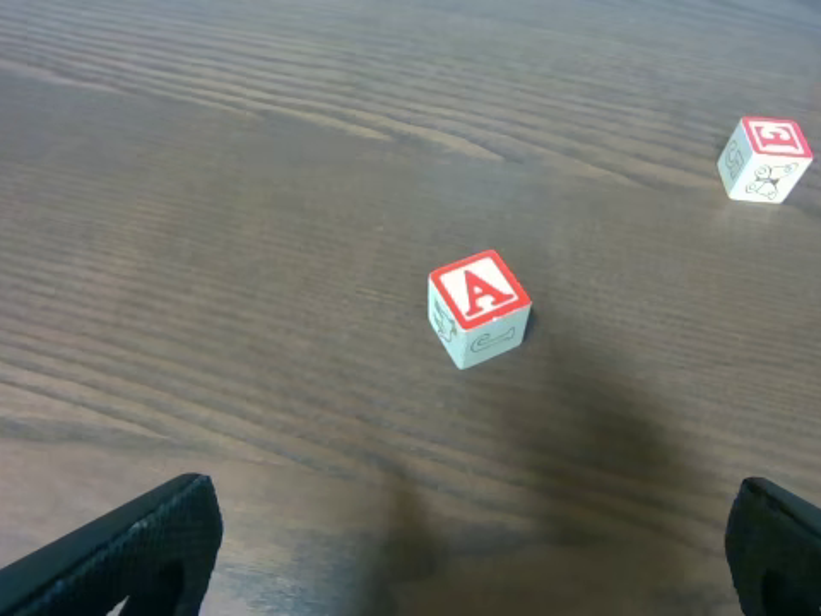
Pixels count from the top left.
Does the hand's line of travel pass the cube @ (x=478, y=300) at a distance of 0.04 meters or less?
yep

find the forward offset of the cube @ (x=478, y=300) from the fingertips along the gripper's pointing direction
approx. 0.116 meters

